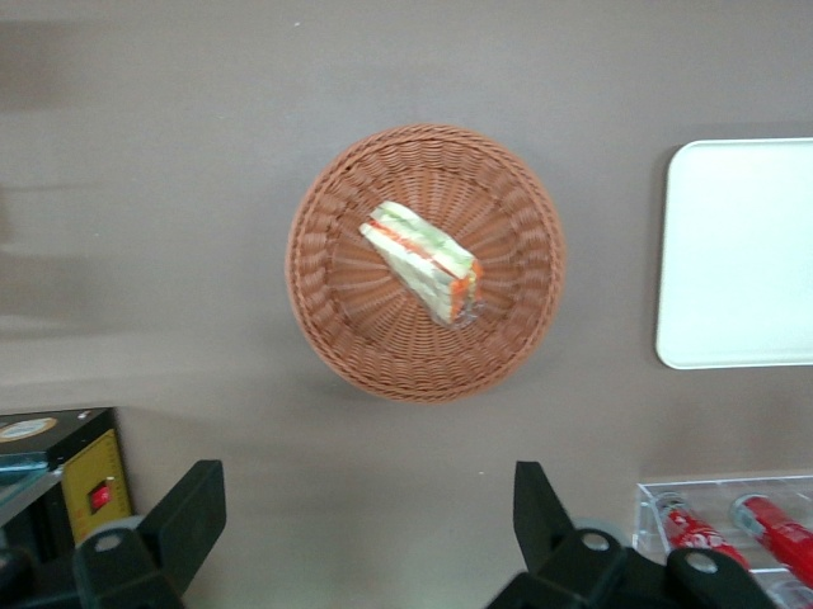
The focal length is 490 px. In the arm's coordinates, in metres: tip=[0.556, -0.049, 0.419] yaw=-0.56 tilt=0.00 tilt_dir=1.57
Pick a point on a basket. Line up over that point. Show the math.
Basket: pixel (334, 319)
Spot straight below the gripper: (398, 298)
Error right in the picture: about -0.071 m
Error up in the picture: about -0.021 m
Picture right, in the arm's axes = (cos(yaw), sin(yaw)) = (cos(-0.56), sin(-0.56)) = (0.847, -0.531)
Picture up, in the arm's axes = (-sin(yaw), cos(yaw)) = (0.531, 0.847)
Move = error right * picture right + error up * picture up = -0.071 * (0.847, -0.531) + (-0.021) * (0.531, 0.847) = (-0.071, 0.020) m
Goal = tip + move = (0.556, -0.049) + (-0.071, 0.020) = (0.485, -0.029) m
Distance to move = sqrt((-0.071)^2 + 0.020^2) = 0.074 m
Lined up to begin with (within 0.02 m)? 0.074 >= 0.02, so no
